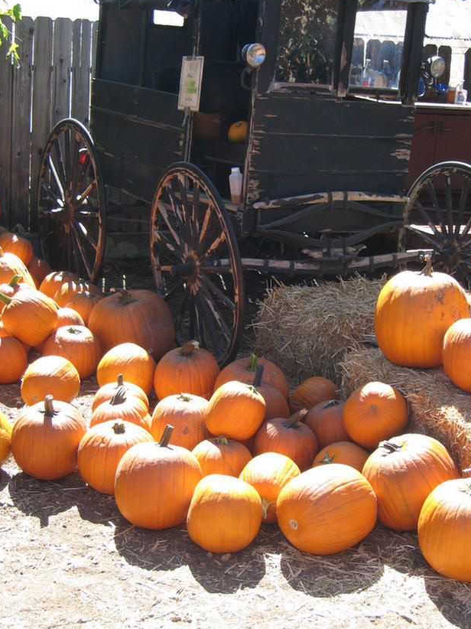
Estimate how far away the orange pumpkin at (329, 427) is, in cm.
404.7
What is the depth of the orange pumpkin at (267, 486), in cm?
347.1
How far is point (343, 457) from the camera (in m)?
3.727
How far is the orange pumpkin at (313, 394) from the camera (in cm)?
444.9
